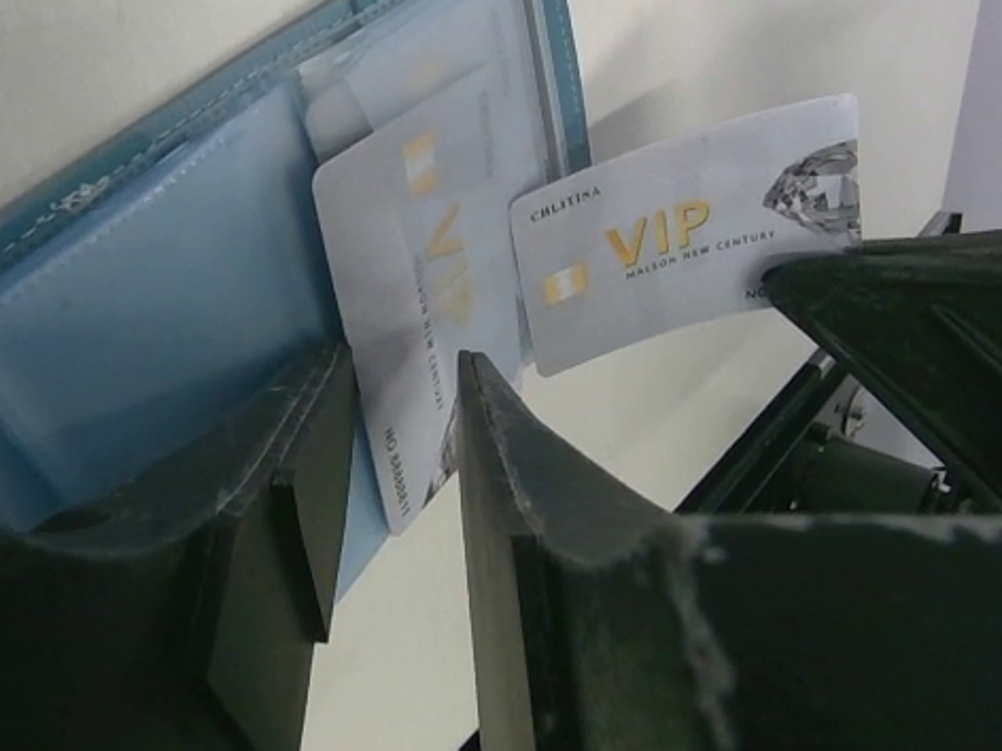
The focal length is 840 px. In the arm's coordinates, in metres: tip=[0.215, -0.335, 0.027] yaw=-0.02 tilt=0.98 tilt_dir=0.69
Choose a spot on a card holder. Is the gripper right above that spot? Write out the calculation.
Card holder: pixel (122, 304)
Going straight down, the gripper lands at: (353, 341)
Error right in the image ≈ -0.043 m
Error up in the image ≈ 0.018 m
Image right, in the arm's axes = (cos(yaw), sin(yaw)) = (cos(-0.02), sin(-0.02)) = (1.000, -0.020)
Image up, in the arm's axes = (-sin(yaw), cos(yaw)) = (0.020, 1.000)
Move = error right · image right + error up · image up = -0.043 · (1.000, -0.020) + 0.018 · (0.020, 1.000) = (-0.043, 0.019) m
Target = tip + move = (0.215, -0.335) + (-0.043, 0.019) = (0.172, -0.316) m
Length of the move = √((-0.043)² + 0.019²) = 0.047 m
Lined up (within 0.02 m)? 0.047 ≥ 0.02, so no
